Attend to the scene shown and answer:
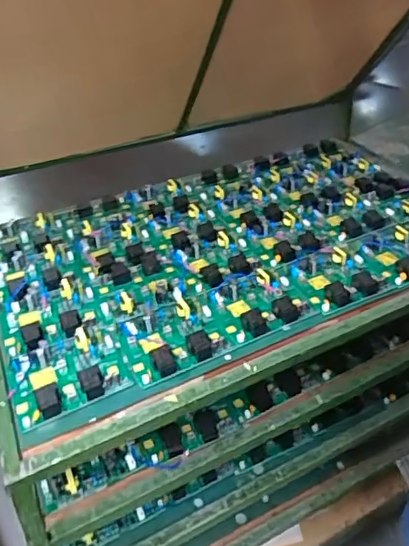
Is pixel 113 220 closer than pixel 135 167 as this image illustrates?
Yes

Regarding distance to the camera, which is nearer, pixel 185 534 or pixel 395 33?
pixel 185 534

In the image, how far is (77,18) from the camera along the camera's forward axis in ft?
2.139

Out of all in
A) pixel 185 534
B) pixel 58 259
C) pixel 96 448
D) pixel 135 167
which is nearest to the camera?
pixel 96 448

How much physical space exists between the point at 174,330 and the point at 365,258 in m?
0.325

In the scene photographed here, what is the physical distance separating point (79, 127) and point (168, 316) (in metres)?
0.382

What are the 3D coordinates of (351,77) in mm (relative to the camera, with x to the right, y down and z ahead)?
(310, -413, 1007)

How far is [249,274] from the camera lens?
767 millimetres

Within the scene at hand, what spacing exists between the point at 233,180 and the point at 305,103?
0.236 m

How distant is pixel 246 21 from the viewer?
742mm

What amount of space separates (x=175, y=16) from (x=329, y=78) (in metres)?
0.429

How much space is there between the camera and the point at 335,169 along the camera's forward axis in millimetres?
1052

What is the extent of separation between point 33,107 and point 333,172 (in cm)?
60.2

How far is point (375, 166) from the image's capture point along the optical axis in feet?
3.446

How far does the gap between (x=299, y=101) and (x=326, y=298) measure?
1.640 feet

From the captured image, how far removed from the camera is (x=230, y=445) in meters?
0.691

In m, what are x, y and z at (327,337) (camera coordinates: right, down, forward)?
(0.160, 0.077, 0.664)

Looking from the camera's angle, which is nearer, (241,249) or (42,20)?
(42,20)

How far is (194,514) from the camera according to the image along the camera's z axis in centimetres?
75.1

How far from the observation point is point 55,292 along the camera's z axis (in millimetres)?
769

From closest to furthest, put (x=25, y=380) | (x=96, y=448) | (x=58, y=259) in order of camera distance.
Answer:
1. (x=96, y=448)
2. (x=25, y=380)
3. (x=58, y=259)

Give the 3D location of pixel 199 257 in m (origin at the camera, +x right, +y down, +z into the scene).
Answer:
(-0.005, -0.032, 0.838)

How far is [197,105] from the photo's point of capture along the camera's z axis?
0.933 metres
